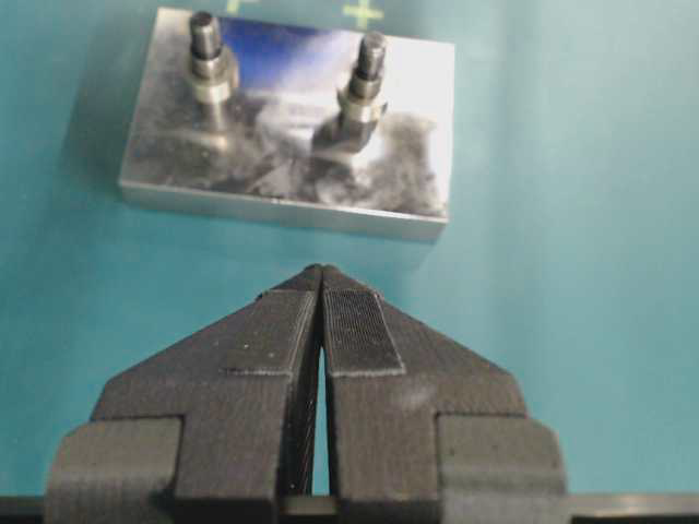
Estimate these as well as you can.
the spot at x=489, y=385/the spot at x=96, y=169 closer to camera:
The spot at x=489, y=385
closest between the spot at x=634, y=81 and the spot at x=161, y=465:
The spot at x=161, y=465
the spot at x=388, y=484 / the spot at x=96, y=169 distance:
29.5 cm
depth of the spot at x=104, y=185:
33.1 cm
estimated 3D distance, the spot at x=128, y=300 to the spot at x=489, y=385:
25.3 cm
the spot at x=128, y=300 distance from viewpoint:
31.1 cm
